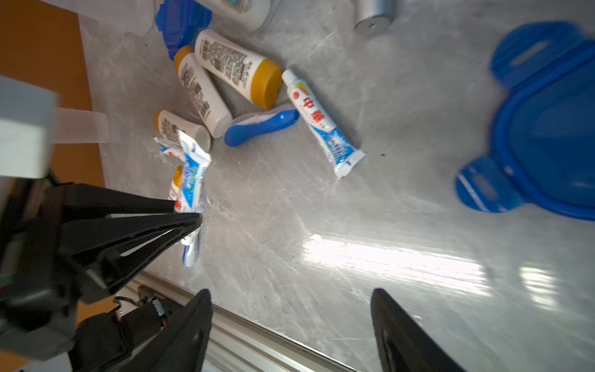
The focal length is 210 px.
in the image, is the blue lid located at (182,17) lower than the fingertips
no
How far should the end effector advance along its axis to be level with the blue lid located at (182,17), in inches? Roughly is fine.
11 inches
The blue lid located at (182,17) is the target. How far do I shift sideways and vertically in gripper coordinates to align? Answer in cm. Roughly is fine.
left 14 centimetres, up 14 centimetres
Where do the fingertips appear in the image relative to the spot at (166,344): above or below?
above
